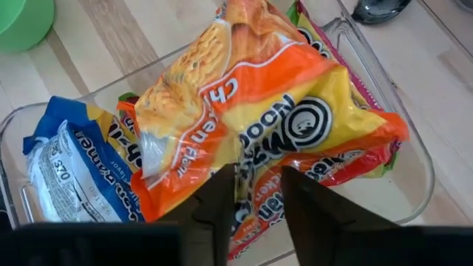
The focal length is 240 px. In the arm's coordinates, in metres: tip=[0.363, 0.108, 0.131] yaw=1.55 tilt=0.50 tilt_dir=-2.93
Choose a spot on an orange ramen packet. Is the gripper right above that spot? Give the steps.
Orange ramen packet: at (250, 96)
Where the gripper would land: (260, 175)
Gap right in the picture ≈ -0.004 m
Gap up in the picture ≈ 0.036 m
Picture right, in the arm's axes = (cos(yaw), sin(yaw)) = (cos(1.55), sin(1.55)) = (0.021, 1.000)
Picture up, in the arm's axes = (-sin(yaw), cos(yaw)) = (-1.000, 0.021)
Move = gap right × picture right + gap up × picture up = -0.004 × (0.021, 1.000) + 0.036 × (-1.000, 0.021) = (-0.036, -0.003) m
Goal = tip + move = (0.363, 0.108) + (-0.036, -0.003) = (0.327, 0.105) m
Distance to move = √((-0.036)² + (-0.003)²) = 0.036 m
Lined up (within 0.02 m)? 0.036 ≥ 0.02, so no
